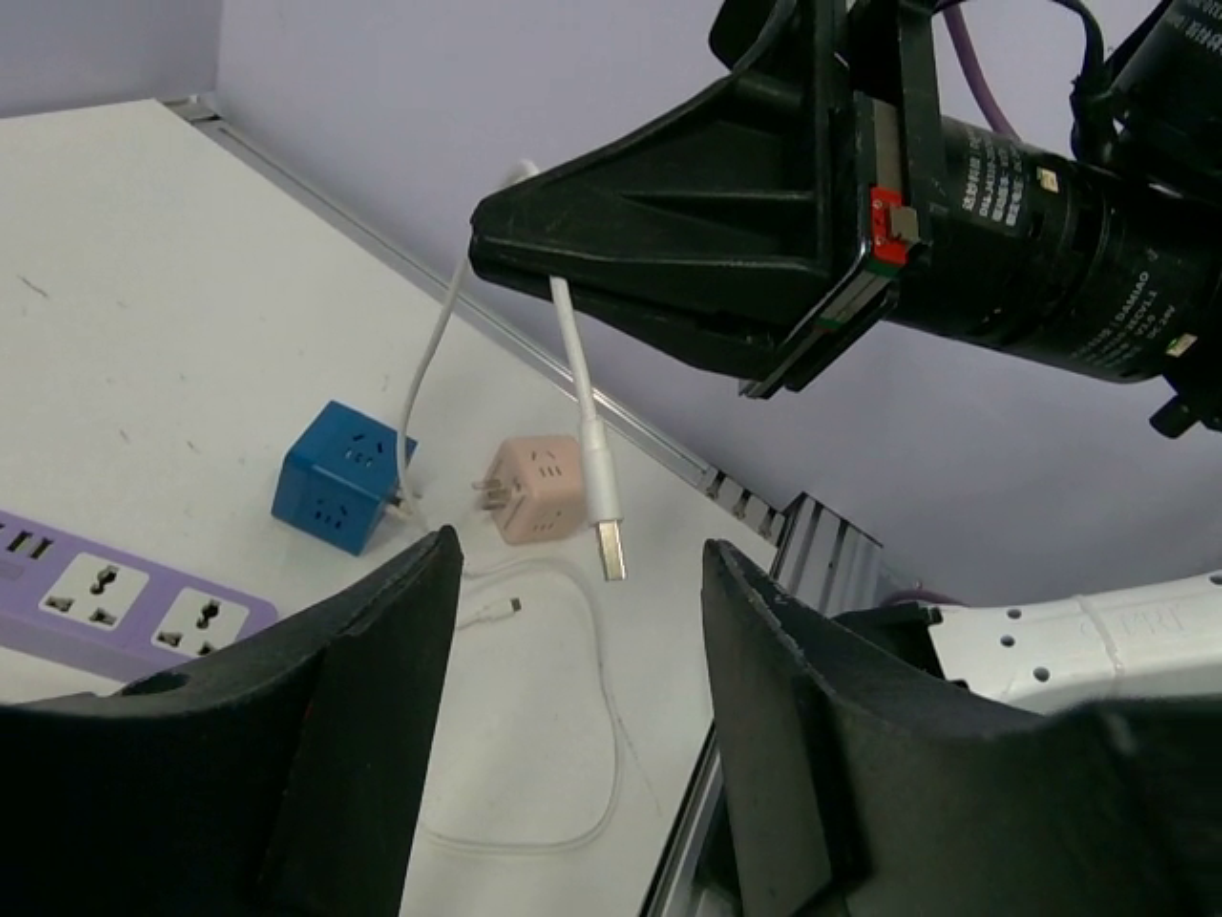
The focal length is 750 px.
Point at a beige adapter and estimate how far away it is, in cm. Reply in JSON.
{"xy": [531, 486], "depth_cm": 48.9}
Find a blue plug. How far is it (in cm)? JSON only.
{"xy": [337, 486], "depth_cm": 42.4}
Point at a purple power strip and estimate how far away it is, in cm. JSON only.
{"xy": [41, 554], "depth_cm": 35.2}
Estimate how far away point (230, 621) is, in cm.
37.0
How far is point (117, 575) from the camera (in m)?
0.360
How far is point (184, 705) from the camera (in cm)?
6.3
